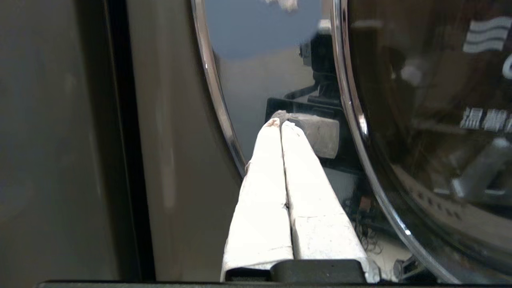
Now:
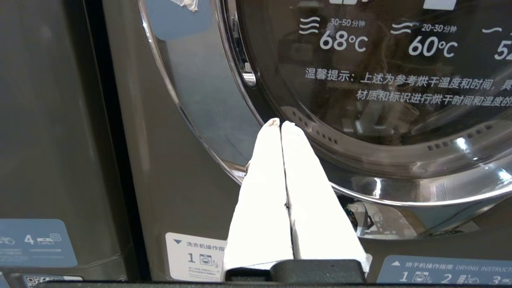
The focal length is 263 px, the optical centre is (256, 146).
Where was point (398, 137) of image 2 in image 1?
out of view
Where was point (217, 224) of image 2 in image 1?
out of view
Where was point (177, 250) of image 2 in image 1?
out of view
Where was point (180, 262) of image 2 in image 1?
out of view
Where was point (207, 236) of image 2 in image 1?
out of view
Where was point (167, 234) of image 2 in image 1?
out of view
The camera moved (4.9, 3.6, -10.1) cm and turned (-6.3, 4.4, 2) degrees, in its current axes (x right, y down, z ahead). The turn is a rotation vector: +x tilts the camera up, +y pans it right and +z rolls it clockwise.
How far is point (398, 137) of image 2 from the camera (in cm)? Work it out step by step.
Match in image 1: out of view, so can't triangulate
Estimated depth: about 27.9 cm
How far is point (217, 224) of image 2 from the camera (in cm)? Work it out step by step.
Match in image 1: out of view, so can't triangulate
Estimated depth: about 34.7 cm
